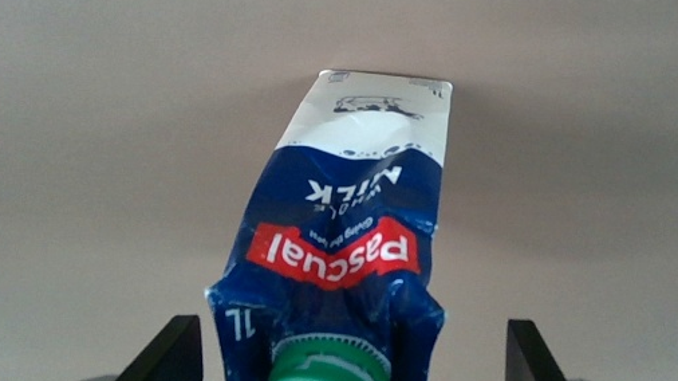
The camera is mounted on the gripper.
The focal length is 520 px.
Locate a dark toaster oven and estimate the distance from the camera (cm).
I don't see the dark toaster oven anywhere in the frame.
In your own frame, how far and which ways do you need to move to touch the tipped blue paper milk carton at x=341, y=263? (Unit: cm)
left by 0.4 cm, then up by 2.6 cm, then back by 1.1 cm
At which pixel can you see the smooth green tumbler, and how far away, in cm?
This image doesn't seem to have a smooth green tumbler in it.
